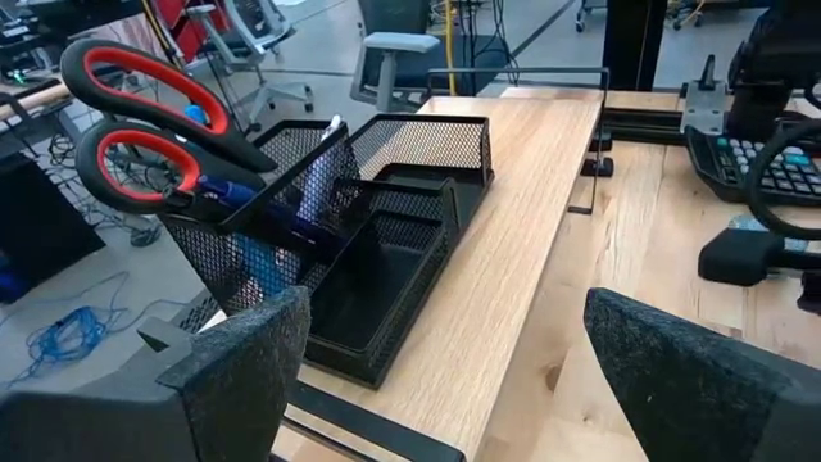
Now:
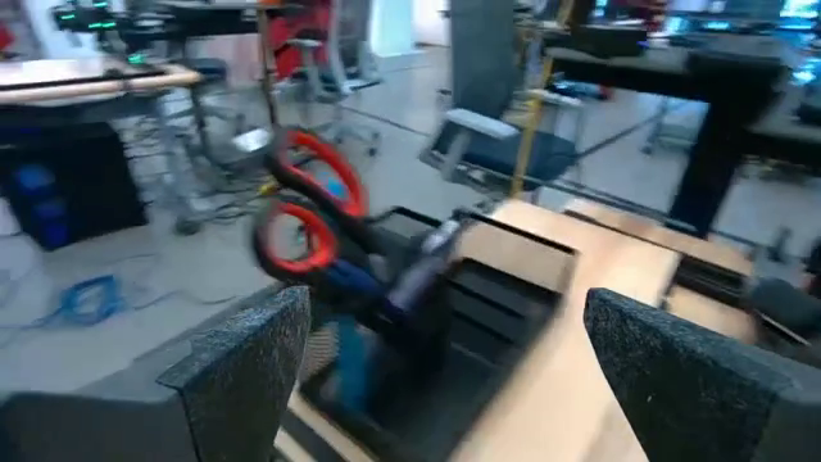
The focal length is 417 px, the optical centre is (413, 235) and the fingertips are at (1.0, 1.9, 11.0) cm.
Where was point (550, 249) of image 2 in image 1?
[464, 126]
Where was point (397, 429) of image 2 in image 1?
[344, 337]
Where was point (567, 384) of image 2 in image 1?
[505, 249]
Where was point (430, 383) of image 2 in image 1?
[370, 287]
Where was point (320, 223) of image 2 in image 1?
[171, 146]
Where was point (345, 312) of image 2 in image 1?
[232, 230]
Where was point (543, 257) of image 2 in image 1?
[459, 136]
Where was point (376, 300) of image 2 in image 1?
[259, 209]
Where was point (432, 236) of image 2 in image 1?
[322, 137]
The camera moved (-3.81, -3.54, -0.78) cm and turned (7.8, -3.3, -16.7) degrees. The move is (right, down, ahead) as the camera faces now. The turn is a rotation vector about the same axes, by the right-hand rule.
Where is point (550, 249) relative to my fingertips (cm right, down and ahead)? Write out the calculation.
In image 1: (464, 126)
Lens distortion: small
Corrected for the turn = (464, 126) rotated by (-7.8, 3.3, 16.7) degrees = (508, 206)
Shift in y = 206 − 249 = -43 px
Pixels from centre = 206 − 235 = -29 px
Depth = (focal length × move down − pixels from centre × move ahead) ÷ shift = (417 × (-3.54) − (-29) × (-0.78)) ÷ (-43) = (-1476.18 − 22.62) ÷ (-43) = -1498.8 ÷ (-43) = 34.9 cm
Right of the camera = (x − centre x) × depth ÷ focal length = (550 − 413) × 34.9 ÷ 417 = 11.5 cm
Down from the camera = (y − centre y) × depth ÷ focal length = (249 − 235) × 34.9 ÷ 417 = 1.2 cm
Offset = (right, down, depth) − fingertips = (11.5, 1.2, 34.9) − (1.0, 1.9, 11.0) = (10.5, -0.7, 23.9) cm
Between the fingers? no
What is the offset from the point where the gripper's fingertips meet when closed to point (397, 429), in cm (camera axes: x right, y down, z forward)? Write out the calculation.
In image 1: (344, 337)
Lens distortion: small
Corrected for the turn = (344, 337) rotated by (-7.8, 3.3, 16.7) degrees = (330, 376)
Shift in x = 330 − 397 = -67 px
Pixels from centre = 330 − 413 = -83 px
Depth = (focal length × move right − pixels from centre × move ahead) ÷ shift = (417 × (-3.81) − (-83) × (-0.78)) ÷ (-67) = (-1588.77 − 64.74) ÷ (-67) = -1653.51 ÷ (-67) = 24.7 cm
Right of the camera = (x − centre x) × depth ÷ focal length = (397 − 413) × 24.7 ÷ 417 = -0.9 cm
Down from the camera = (y − centre y) × depth ÷ focal length = (429 − 235) × 24.7 ÷ 417 = 11.5 cm
Offset = (right, down, depth) − fingertips = (-0.9, 11.5, 24.7) − (1.0, 1.9, 11.0) = (-1.9, 9.6, 13.7) cm
Between the fingers? no
